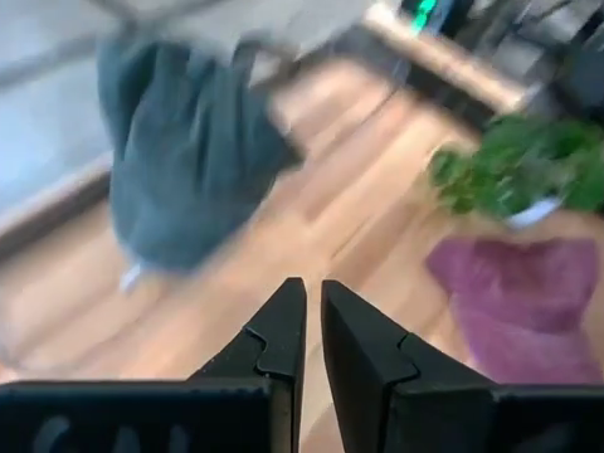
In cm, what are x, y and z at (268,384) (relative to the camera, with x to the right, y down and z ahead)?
(-0.3, 1.4, 3.6)

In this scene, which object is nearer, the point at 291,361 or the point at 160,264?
the point at 291,361

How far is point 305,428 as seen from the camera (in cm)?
36.7

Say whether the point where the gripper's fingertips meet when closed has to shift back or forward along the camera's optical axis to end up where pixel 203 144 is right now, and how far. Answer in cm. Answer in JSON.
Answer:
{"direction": "forward", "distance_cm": 21.0}

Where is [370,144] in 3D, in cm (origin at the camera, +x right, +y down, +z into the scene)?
(10.0, -12.0, 60.2)

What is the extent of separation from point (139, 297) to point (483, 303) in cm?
37.1

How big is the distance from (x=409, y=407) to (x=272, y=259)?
1.328 feet

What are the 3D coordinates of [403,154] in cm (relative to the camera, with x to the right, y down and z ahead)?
(14.8, -10.6, 60.6)

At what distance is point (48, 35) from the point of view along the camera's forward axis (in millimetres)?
1850

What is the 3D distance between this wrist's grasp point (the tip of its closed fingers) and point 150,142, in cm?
26.9

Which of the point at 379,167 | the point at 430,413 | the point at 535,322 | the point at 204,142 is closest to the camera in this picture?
the point at 430,413

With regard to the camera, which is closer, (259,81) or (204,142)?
(204,142)

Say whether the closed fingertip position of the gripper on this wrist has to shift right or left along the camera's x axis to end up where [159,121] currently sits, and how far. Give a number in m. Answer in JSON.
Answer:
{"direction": "left", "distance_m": 0.121}

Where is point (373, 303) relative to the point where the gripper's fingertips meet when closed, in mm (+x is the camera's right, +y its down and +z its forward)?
(73, 66, 347)

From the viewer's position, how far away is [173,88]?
322mm

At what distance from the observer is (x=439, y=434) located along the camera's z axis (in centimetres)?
4.7

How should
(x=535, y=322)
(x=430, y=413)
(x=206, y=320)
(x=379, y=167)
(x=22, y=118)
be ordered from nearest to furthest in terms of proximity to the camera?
(x=430, y=413) → (x=206, y=320) → (x=535, y=322) → (x=379, y=167) → (x=22, y=118)

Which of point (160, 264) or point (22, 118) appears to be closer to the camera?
point (160, 264)

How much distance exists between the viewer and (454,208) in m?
0.555

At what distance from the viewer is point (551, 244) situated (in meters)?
0.526

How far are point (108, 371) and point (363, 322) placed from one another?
1.143 feet

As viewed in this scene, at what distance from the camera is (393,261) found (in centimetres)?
49.5

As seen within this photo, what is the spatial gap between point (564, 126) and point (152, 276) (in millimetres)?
511

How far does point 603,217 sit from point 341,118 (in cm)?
42.1

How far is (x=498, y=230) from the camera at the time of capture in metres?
0.564

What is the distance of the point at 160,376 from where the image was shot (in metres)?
0.361

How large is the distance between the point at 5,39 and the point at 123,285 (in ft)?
6.610
